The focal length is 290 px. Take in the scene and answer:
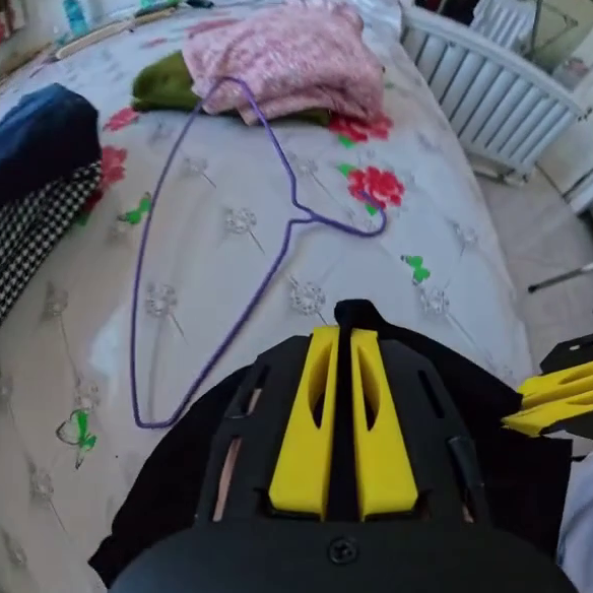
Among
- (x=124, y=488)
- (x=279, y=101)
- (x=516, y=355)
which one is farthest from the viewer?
(x=279, y=101)

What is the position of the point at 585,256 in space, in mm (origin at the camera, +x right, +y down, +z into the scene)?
(2599, -473, 1761)

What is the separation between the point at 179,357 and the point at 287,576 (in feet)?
0.930

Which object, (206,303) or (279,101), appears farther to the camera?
(279,101)

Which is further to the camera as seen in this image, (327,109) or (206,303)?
(327,109)

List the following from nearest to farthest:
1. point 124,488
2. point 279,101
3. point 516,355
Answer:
point 124,488 < point 516,355 < point 279,101

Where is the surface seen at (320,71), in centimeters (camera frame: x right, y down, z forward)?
(2.1, -36.9, 39.6)

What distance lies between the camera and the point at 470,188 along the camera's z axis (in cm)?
44.6

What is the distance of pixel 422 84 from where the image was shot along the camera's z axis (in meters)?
0.633

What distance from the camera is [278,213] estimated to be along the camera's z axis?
379mm

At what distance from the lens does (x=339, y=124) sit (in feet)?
1.585

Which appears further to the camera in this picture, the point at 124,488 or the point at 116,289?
the point at 116,289

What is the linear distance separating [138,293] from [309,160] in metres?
0.307

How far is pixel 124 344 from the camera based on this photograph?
0.976 ft

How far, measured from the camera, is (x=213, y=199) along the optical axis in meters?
0.386

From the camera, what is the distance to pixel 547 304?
56.97 inches

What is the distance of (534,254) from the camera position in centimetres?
164.6

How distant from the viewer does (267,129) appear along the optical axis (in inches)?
17.89

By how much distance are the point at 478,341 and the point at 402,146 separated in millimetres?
374

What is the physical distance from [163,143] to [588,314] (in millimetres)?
2662

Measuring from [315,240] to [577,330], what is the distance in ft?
7.189

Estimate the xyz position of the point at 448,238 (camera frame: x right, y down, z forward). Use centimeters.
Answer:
(22.1, -9.2, 38.6)

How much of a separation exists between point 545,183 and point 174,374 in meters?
3.502
